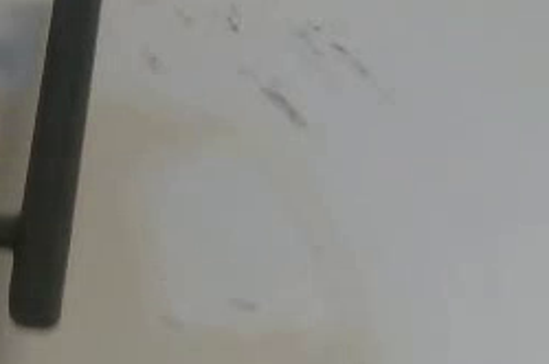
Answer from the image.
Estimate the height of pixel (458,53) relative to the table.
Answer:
Roughly 0.0 cm
